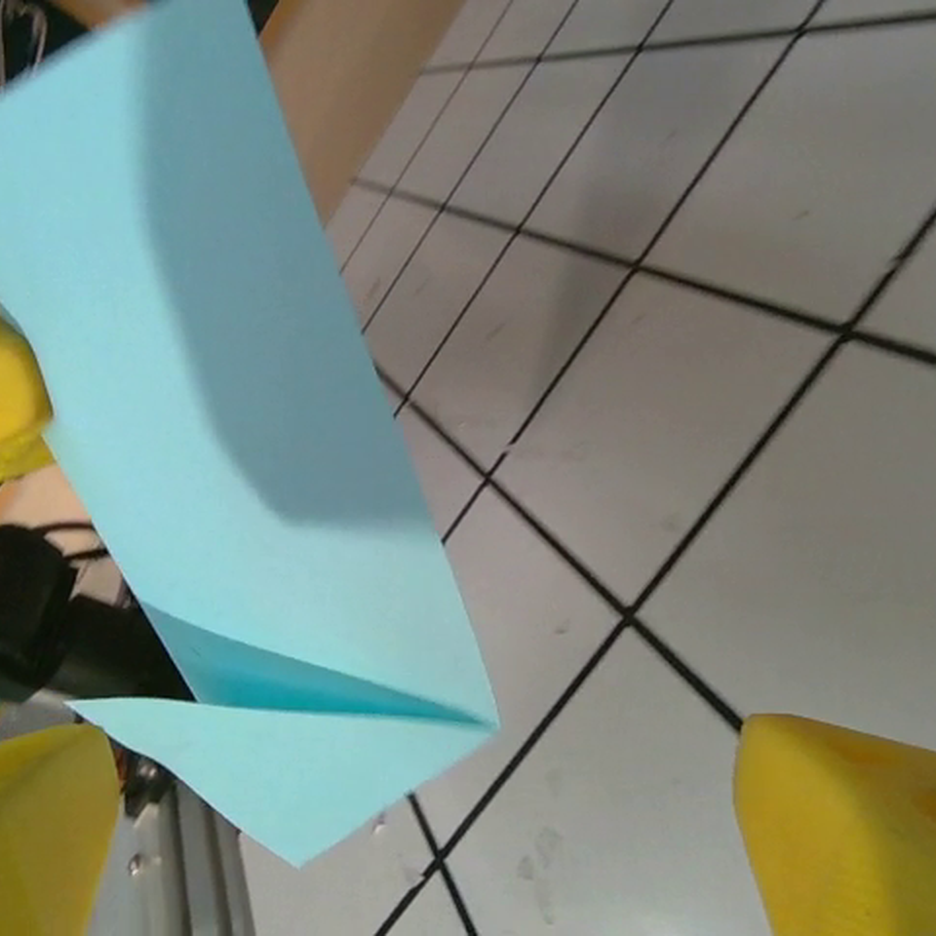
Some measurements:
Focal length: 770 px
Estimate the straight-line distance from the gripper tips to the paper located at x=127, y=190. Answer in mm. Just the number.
78
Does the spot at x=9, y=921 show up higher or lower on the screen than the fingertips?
lower
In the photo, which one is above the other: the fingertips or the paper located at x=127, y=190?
the paper located at x=127, y=190
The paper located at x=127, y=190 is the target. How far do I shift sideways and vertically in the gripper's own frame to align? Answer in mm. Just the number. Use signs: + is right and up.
(-35, 62)
